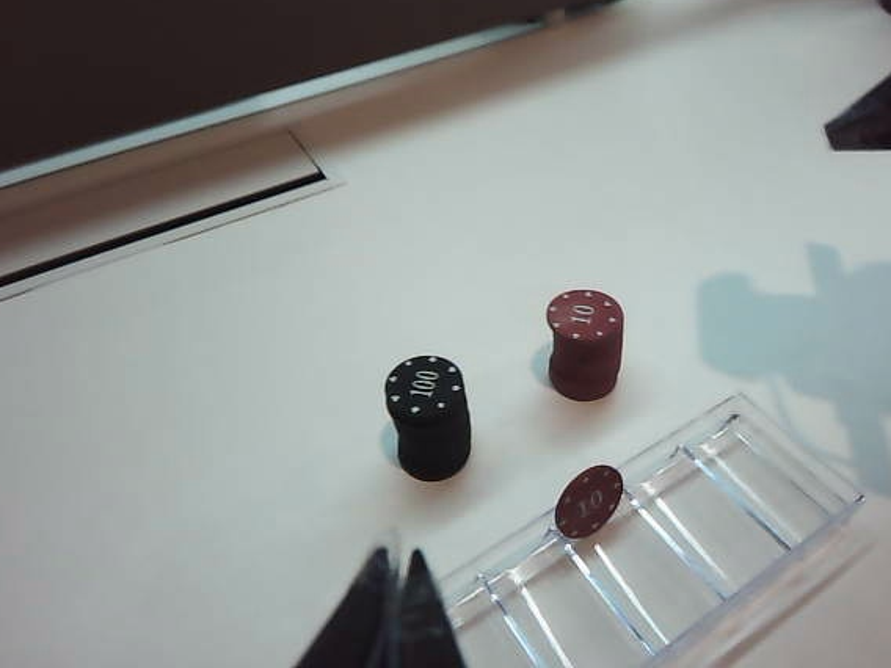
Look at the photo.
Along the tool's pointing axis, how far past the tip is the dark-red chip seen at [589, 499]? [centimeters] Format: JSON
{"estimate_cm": 17.7}
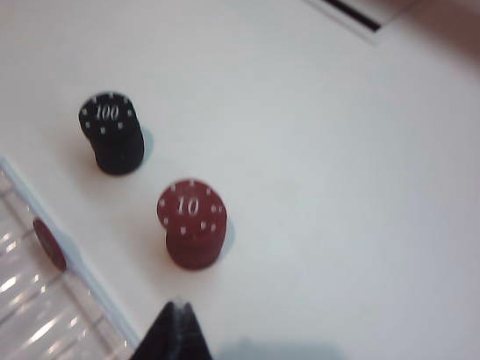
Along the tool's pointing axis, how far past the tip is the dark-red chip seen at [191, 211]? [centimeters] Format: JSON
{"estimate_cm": 12.5}
